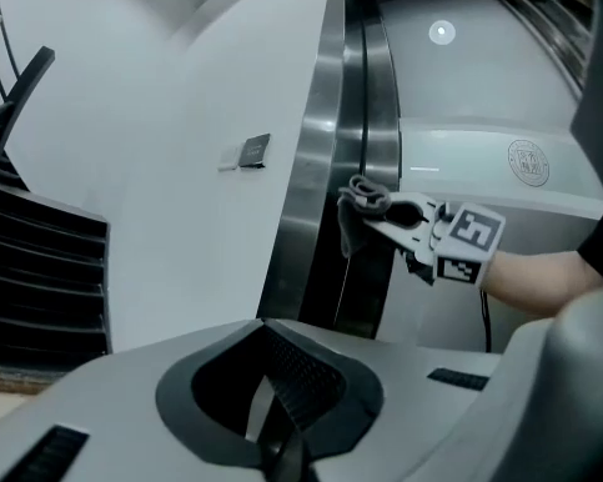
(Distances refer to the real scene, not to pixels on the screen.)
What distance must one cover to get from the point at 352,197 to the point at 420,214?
4.01 inches

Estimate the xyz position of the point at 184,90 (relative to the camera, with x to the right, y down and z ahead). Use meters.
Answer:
(-0.685, -0.917, 0.783)

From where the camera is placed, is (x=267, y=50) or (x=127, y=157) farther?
(x=127, y=157)

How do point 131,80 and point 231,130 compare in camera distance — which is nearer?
point 231,130

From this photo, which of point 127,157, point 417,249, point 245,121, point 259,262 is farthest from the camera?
point 127,157

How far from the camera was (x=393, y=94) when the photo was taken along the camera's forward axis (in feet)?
1.496

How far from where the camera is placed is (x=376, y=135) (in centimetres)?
47.0

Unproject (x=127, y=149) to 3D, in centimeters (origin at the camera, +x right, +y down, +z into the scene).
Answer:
(-126.4, -66.0, 92.0)

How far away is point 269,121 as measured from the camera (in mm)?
447

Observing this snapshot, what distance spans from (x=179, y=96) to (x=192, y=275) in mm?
1113

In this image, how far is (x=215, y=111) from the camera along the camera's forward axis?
586 millimetres

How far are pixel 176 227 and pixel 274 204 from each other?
0.420 metres

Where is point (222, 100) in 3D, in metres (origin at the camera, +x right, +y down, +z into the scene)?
(-0.295, -0.558, 0.578)

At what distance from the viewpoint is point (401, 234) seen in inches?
10.21

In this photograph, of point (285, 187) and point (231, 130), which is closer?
point (285, 187)

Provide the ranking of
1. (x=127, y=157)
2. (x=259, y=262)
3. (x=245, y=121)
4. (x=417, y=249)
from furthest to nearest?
(x=127, y=157) > (x=245, y=121) > (x=259, y=262) > (x=417, y=249)

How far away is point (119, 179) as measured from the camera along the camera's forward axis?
942 mm

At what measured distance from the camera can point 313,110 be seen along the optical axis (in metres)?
0.326

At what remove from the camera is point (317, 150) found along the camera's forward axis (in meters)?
0.311

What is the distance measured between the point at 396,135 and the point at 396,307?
43.3 cm

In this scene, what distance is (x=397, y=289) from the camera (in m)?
0.424

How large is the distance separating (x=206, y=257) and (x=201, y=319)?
16.4cm

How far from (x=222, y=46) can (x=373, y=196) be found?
1.298 m
